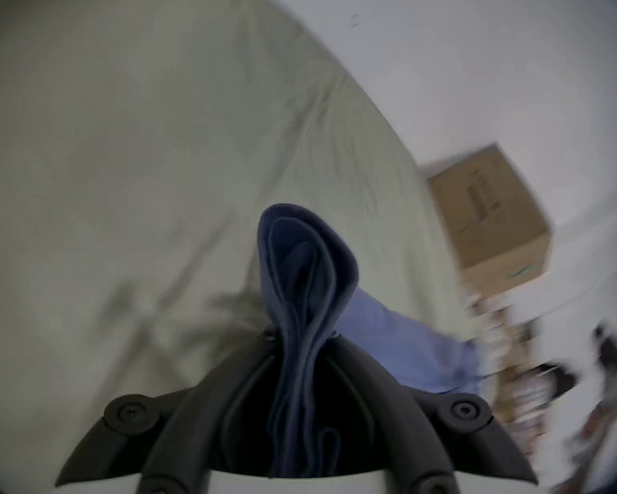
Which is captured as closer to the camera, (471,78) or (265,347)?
(265,347)

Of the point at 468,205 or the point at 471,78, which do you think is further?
the point at 468,205

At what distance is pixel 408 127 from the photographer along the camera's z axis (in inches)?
36.89

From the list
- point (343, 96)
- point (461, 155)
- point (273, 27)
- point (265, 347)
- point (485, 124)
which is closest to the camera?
point (265, 347)

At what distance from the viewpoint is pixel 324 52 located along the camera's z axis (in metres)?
0.47

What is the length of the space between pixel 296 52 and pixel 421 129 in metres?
0.91

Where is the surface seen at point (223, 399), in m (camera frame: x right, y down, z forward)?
(-0.023, 0.044, 0.053)

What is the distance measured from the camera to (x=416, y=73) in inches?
27.70

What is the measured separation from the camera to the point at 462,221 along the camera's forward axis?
94.9 centimetres

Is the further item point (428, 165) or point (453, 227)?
point (428, 165)

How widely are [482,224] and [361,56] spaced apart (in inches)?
35.41

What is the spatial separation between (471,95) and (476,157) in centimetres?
38.2

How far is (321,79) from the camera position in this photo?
31.6cm

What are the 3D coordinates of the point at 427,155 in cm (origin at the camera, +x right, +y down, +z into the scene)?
(64.6, -47.9, 106.2)

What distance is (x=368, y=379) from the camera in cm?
6.5

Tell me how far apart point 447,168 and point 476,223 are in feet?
1.35

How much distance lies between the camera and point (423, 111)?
2.789 feet

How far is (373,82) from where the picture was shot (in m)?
0.77

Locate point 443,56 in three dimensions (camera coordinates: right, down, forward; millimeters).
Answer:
(577, -759, 607)

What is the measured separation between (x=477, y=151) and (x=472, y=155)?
44mm

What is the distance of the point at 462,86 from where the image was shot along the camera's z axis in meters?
0.70

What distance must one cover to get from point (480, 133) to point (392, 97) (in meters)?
0.54

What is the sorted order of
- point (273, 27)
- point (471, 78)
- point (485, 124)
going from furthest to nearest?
1. point (485, 124)
2. point (471, 78)
3. point (273, 27)
